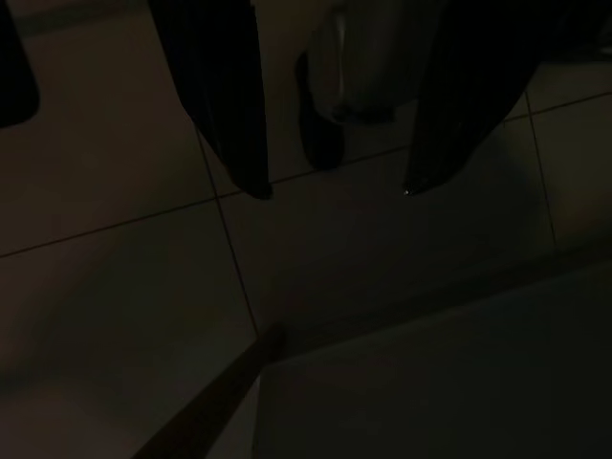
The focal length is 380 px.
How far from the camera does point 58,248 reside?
65.5 cm

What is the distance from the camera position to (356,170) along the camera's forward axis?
651 millimetres

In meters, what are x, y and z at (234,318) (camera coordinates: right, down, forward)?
(-0.126, 0.148, 0.677)

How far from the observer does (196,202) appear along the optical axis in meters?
0.649

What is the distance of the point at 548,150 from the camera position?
70.0cm

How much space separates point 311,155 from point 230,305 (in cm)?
29.8

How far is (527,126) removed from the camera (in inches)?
27.15

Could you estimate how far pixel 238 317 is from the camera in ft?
2.222

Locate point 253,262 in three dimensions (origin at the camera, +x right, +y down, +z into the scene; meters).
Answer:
(-0.090, 0.046, 0.667)

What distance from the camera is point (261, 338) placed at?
642 millimetres

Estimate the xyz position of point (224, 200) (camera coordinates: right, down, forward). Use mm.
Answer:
(-139, -61, 653)

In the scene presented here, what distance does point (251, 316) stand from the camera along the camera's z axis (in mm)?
681

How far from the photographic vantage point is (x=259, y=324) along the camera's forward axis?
2.237ft
